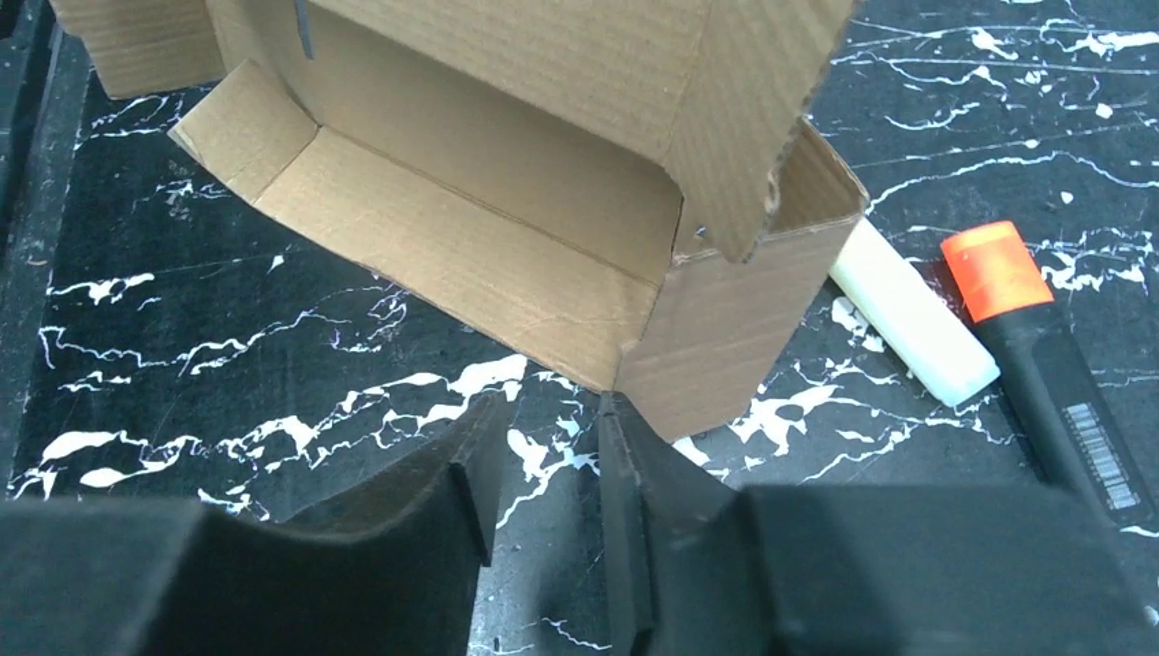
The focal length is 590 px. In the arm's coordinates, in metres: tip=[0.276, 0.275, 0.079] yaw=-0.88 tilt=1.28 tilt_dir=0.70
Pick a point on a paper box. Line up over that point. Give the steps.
Paper box: pixel (424, 156)
Where the gripper would land: (563, 456)
Gap right in the picture ≈ -0.053 m
Gap up in the picture ≈ 0.114 m
Picture right, in the arm's axes = (cos(yaw), sin(yaw)) = (cos(-0.88), sin(-0.88)) = (0.637, -0.771)
Picture up, in the arm's axes = (-sin(yaw), cos(yaw)) = (0.771, 0.637)
Move = gap right · picture right + gap up · picture up = -0.053 · (0.637, -0.771) + 0.114 · (0.771, 0.637) = (0.054, 0.113) m
Target = tip + move = (0.276, 0.275) + (0.054, 0.113) = (0.330, 0.388) m
Distance to move = √(0.054² + 0.113²) = 0.125 m
Lined up already (within 0.02 m)? 0.125 ≥ 0.02, so no
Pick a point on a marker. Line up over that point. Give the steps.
Marker: pixel (1020, 327)
Where the gripper would land: (563, 456)
Gap right in the picture ≈ 0.155 m
Gap up in the picture ≈ 0.035 m
Picture right, in the arm's axes = (cos(yaw), sin(yaw)) = (cos(-0.88), sin(-0.88)) = (0.637, -0.771)
Picture up, in the arm's axes = (-sin(yaw), cos(yaw)) = (0.771, 0.637)
Move = gap right · picture right + gap up · picture up = 0.155 · (0.637, -0.771) + 0.035 · (0.771, 0.637) = (0.126, -0.097) m
Target = tip + move = (0.276, 0.275) + (0.126, -0.097) = (0.402, 0.178) m
Distance to move = √(0.126² + (-0.097)²) = 0.159 m
Lined up already (within 0.02 m)? 0.159 ≥ 0.02, so no
